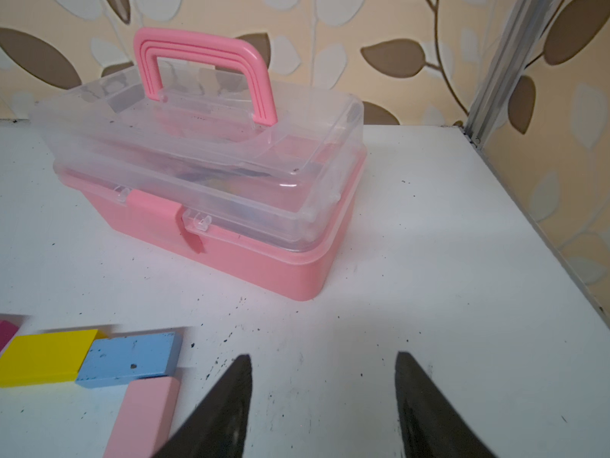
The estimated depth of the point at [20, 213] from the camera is 32.9 centimetres.
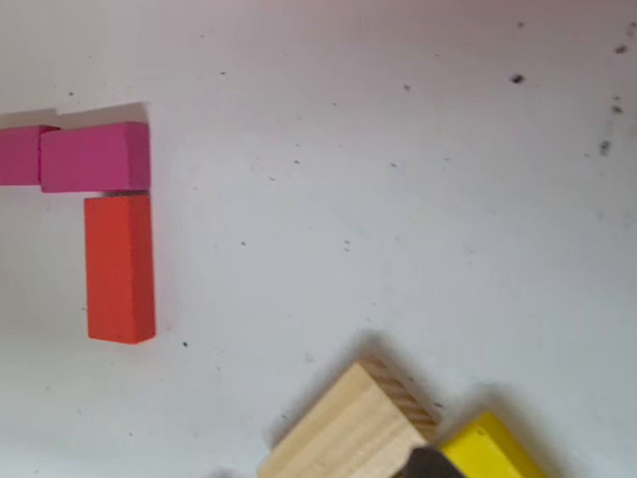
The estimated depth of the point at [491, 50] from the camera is 19.1 centimetres.
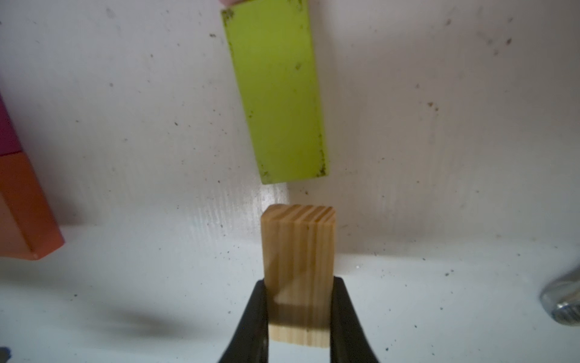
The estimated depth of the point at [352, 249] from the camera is 11.4 centimetres.
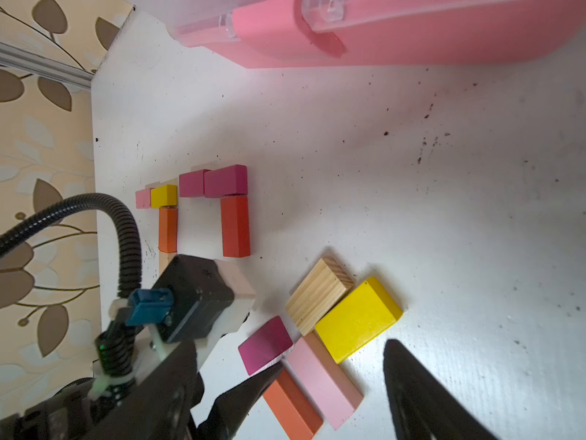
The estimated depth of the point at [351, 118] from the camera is 18.6 centimetres.
